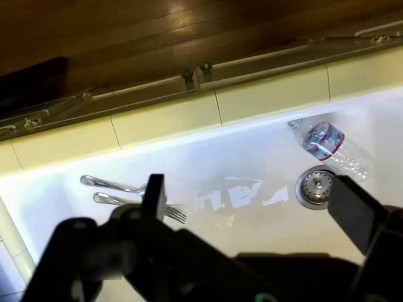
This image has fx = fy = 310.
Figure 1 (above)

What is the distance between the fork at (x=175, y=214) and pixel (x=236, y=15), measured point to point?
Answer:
0.702 m
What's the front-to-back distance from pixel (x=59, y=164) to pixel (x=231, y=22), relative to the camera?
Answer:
0.571 m
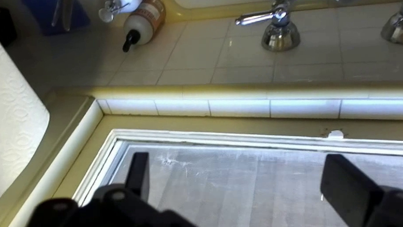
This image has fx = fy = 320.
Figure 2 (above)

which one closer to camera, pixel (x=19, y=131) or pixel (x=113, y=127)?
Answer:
pixel (x=19, y=131)
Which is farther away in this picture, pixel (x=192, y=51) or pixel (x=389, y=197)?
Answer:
pixel (x=192, y=51)
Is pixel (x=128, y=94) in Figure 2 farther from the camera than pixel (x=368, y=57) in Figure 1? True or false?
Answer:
true
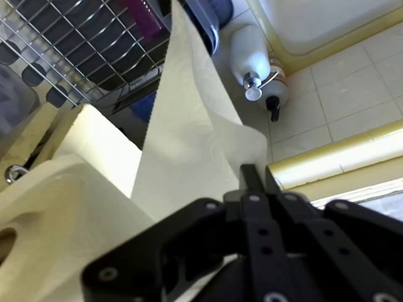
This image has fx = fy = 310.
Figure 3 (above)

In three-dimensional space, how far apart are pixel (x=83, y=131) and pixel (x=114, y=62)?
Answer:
0.350 m
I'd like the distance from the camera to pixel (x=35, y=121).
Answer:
0.371 m
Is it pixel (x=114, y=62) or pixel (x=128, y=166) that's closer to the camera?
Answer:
pixel (x=128, y=166)
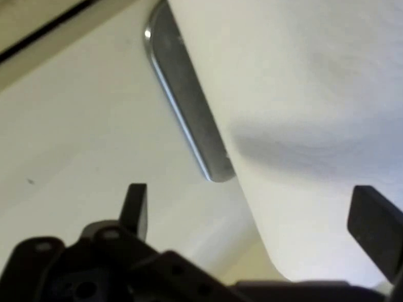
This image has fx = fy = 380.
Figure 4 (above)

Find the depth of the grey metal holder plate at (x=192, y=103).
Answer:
0.291 m
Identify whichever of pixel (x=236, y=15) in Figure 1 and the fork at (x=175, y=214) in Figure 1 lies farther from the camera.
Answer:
pixel (x=236, y=15) in Figure 1
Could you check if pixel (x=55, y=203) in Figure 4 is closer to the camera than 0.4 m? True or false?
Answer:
true
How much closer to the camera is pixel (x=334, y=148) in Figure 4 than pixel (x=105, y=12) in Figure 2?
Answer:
0.400 m
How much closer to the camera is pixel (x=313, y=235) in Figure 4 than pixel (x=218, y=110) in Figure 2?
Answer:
0.344 m
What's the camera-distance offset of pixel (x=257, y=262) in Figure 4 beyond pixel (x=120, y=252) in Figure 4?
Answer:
0.321 m
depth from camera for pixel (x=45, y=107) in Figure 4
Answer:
0.227 m
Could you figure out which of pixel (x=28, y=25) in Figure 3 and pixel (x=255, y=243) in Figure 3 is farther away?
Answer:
pixel (x=28, y=25) in Figure 3
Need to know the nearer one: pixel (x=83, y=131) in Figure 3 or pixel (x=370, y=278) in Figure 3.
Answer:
pixel (x=370, y=278) in Figure 3
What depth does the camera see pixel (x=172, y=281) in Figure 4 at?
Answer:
0.086 m
